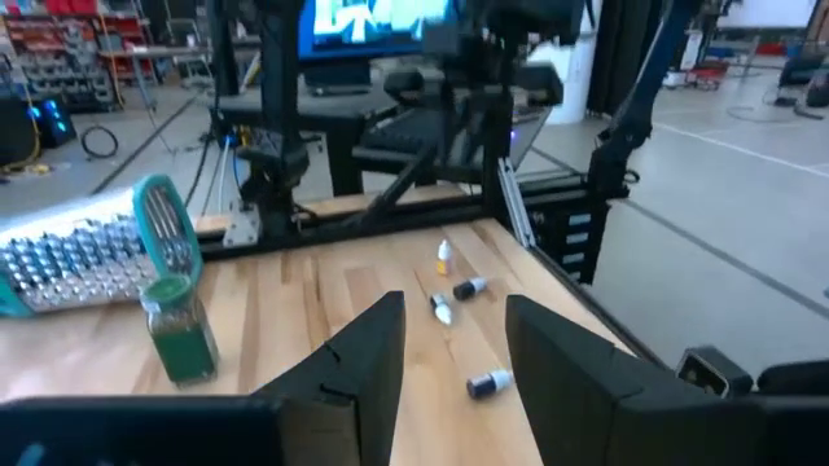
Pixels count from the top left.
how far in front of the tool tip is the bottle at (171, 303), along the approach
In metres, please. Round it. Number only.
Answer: 0.24
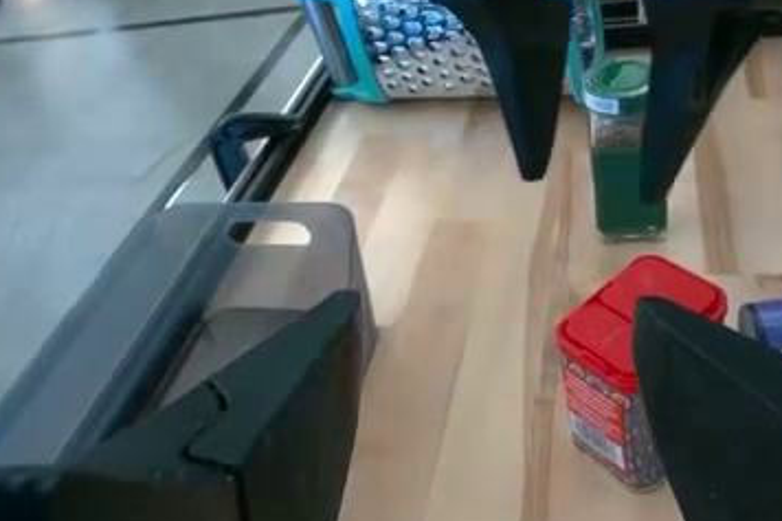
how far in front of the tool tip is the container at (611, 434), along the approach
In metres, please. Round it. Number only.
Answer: 0.16
